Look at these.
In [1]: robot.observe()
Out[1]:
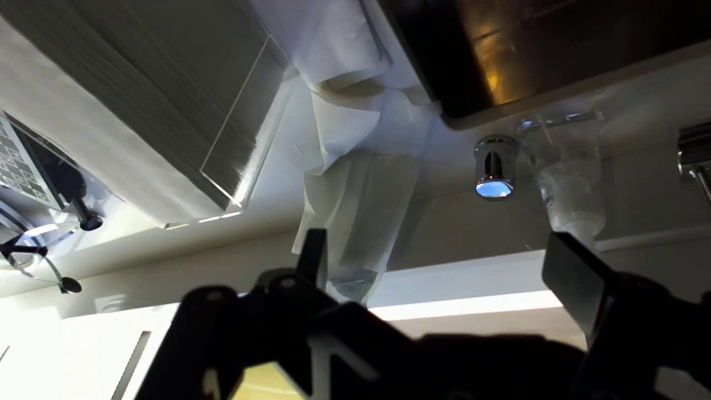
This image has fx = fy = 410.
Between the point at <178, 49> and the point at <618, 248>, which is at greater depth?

the point at <618, 248>

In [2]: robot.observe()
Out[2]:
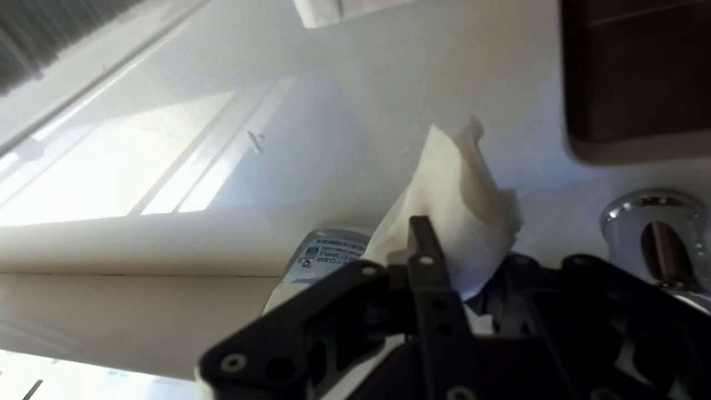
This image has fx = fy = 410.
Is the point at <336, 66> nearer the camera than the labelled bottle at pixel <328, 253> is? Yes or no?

yes

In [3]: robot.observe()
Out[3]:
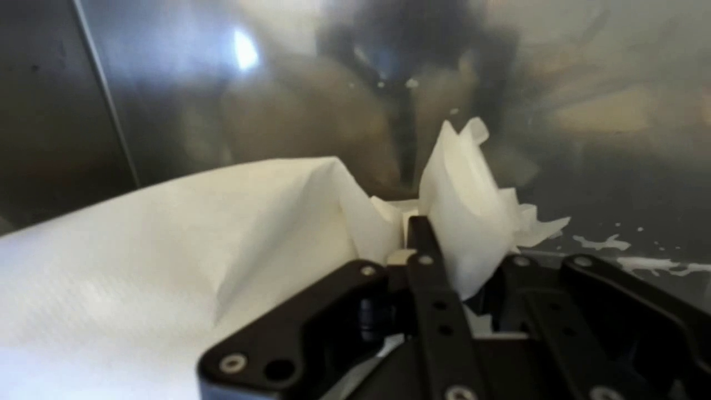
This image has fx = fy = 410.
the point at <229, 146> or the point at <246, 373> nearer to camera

the point at <246, 373>

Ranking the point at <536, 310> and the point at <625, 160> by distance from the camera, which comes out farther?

the point at <625, 160>

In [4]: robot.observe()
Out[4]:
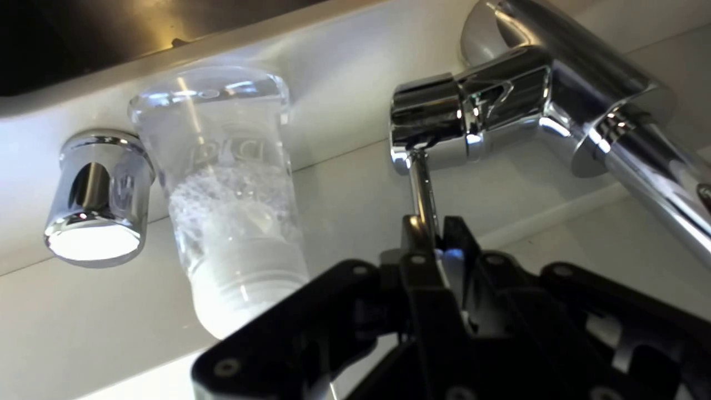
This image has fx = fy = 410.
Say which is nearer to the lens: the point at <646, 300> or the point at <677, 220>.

the point at <646, 300>

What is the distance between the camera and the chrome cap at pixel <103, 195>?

19.7 centimetres

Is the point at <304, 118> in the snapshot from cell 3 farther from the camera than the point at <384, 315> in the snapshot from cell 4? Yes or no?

yes

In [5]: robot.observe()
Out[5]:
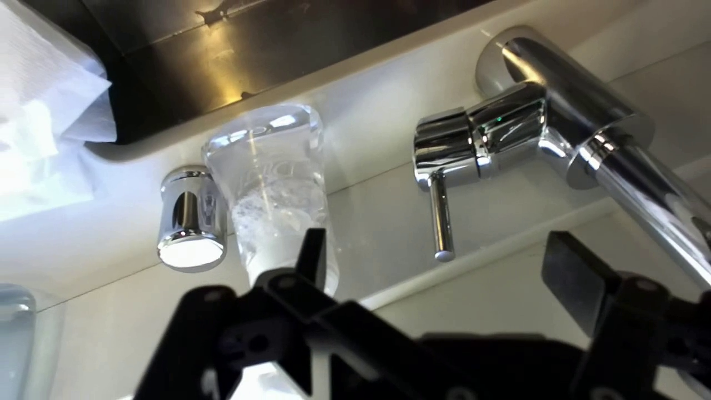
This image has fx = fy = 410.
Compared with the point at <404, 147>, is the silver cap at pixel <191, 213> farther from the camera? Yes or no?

no

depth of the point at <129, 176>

27.0 centimetres

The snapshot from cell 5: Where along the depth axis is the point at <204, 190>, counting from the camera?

27.4 centimetres

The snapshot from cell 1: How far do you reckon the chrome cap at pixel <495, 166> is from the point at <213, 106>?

28.1 centimetres

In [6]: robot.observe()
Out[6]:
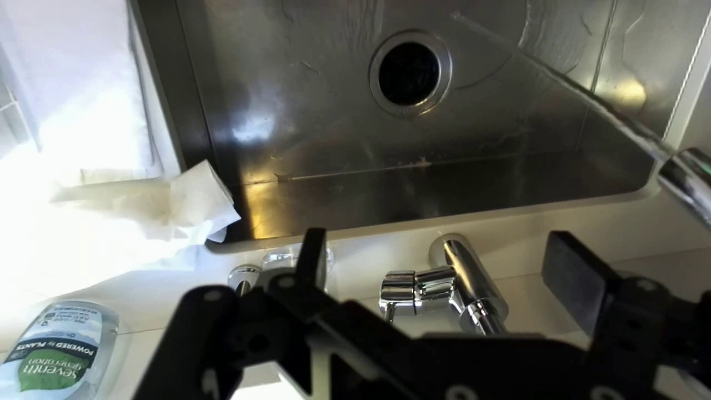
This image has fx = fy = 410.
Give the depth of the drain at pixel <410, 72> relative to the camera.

56.6 centimetres

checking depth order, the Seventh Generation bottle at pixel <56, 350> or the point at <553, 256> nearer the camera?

the point at <553, 256>

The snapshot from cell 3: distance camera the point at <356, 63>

15.5 centimetres

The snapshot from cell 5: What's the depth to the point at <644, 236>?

28.9 centimetres

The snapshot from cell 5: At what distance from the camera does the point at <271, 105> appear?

26.9 centimetres

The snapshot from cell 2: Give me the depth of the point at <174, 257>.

41.0 centimetres

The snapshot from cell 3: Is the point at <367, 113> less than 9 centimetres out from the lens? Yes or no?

no

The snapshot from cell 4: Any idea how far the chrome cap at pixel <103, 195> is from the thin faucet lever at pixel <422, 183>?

15.3 centimetres

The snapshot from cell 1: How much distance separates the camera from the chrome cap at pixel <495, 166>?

42.8 centimetres

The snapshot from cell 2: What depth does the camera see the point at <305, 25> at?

19.1 centimetres

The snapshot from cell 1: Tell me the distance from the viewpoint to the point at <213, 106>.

31.7 centimetres

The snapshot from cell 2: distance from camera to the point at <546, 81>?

18.1 centimetres

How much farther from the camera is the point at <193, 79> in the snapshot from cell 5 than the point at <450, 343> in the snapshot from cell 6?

25.6 centimetres

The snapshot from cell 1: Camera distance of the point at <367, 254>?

47.5 centimetres

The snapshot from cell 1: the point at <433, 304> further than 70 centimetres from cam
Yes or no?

no

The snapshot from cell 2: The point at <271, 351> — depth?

8.8 centimetres

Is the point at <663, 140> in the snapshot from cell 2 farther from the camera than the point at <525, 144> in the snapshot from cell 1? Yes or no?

no

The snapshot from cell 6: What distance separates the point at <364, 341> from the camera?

8.5 centimetres

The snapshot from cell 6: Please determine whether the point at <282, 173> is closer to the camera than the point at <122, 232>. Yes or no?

no

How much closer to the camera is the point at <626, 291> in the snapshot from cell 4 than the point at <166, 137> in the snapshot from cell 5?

16.0 centimetres

